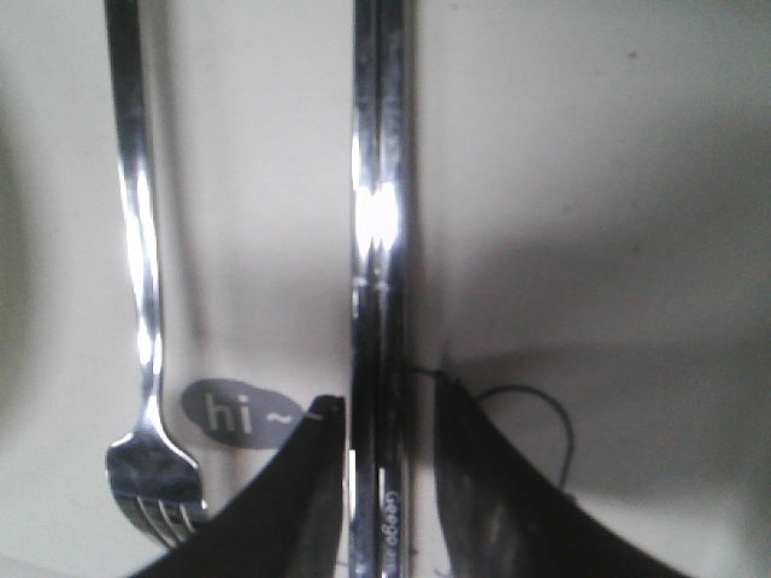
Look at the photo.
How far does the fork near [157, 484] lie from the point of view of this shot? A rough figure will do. 136mm
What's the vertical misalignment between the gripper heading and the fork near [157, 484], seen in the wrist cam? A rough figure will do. Down: 21mm
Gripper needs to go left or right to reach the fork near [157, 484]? Left
